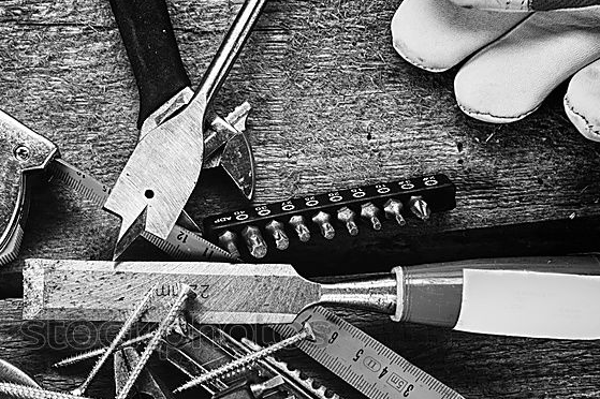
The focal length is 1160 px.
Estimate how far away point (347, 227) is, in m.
0.419
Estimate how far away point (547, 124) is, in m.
0.439
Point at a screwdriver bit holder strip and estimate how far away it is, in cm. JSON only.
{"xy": [328, 219], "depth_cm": 41.7}
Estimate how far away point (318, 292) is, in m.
0.400
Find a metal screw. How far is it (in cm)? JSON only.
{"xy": [66, 398], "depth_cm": 39.9}
